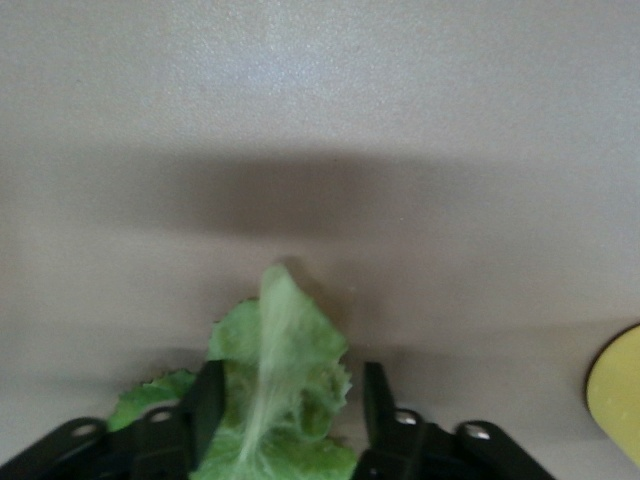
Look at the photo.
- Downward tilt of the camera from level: 74 deg
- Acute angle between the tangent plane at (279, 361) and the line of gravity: 75 deg
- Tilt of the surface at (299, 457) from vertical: 48 deg
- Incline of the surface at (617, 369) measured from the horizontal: 90 deg
